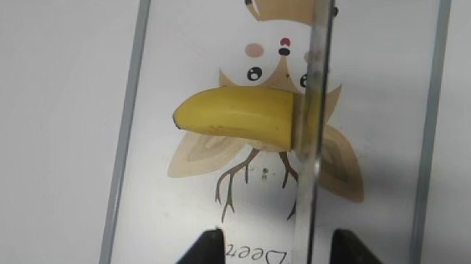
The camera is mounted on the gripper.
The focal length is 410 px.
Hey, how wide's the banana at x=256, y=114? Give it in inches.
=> About 1.3 in, judging by the image.
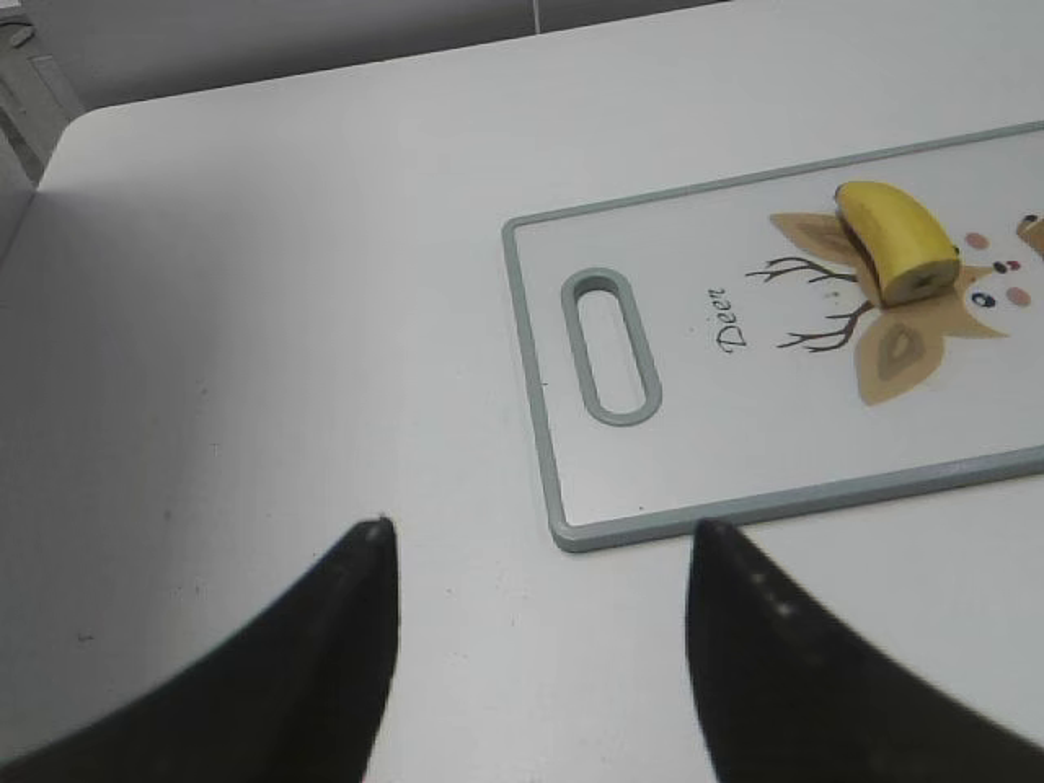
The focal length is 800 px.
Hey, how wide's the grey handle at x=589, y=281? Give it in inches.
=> About 1.5 in, judging by the image.
